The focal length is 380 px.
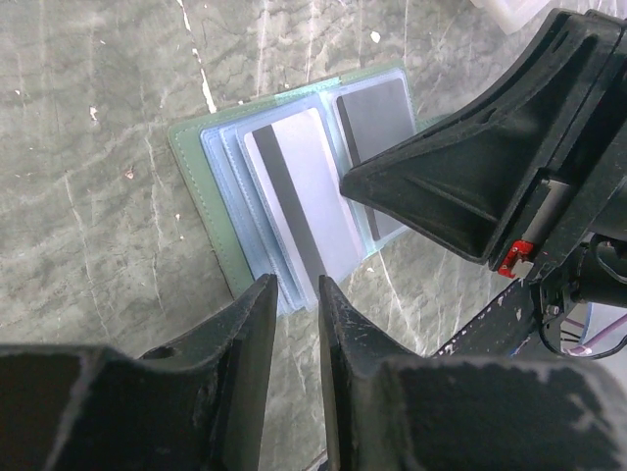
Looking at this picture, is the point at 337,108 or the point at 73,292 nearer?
the point at 73,292

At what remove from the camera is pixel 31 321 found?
138 mm

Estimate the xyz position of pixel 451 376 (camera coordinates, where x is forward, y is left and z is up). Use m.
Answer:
(0.037, -0.014, -0.013)

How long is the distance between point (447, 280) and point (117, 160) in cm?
23.7

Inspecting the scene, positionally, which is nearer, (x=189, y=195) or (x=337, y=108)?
(x=189, y=195)

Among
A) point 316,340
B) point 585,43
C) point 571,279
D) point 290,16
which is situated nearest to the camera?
point 585,43

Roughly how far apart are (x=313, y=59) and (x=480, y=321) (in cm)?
25.0

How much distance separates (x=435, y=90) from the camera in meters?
0.268

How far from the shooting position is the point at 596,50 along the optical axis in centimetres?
12.1

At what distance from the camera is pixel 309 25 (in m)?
0.200

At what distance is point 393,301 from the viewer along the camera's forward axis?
257 millimetres

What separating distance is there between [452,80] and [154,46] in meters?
0.210

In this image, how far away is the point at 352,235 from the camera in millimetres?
216

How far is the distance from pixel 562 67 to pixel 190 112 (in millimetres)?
145

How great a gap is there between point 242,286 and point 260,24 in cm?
12.7

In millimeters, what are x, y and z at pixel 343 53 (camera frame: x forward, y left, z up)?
(216, -17, 104)

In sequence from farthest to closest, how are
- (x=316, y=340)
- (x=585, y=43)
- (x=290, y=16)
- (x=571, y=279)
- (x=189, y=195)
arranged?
(x=571, y=279) > (x=316, y=340) > (x=290, y=16) > (x=189, y=195) > (x=585, y=43)

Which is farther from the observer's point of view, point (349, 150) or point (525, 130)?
point (349, 150)

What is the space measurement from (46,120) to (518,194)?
0.601 feet

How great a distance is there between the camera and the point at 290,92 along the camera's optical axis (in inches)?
7.73

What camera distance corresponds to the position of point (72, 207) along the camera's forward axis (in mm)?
143

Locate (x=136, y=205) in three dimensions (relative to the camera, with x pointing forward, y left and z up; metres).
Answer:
(0.156, 0.072, 0.013)

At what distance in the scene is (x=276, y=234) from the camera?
0.618 feet
